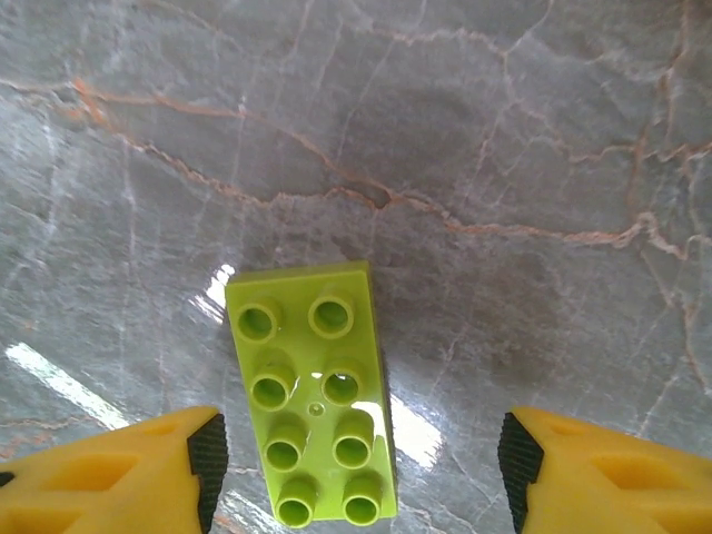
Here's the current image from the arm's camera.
Q: Figure out the three-component gripper-frame offset to the lime green brick at (314, 394). In meters, please. No need to be exact. Positive means right and up and forward.
A: -0.01, 0.00, 0.01
